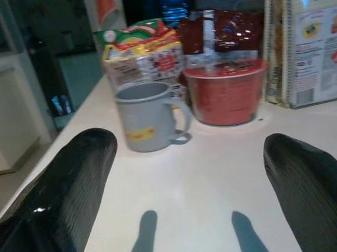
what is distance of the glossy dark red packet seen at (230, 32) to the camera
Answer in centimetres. Around 40.0 centimetres.
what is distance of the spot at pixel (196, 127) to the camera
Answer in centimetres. Around 37.4 centimetres.
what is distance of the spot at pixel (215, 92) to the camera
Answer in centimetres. Around 33.7 centimetres.
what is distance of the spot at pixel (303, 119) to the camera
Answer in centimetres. Around 34.8 centimetres.
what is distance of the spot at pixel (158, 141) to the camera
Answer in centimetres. Around 32.2 centimetres.
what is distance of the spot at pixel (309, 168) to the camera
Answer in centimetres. Around 7.1 centimetres.
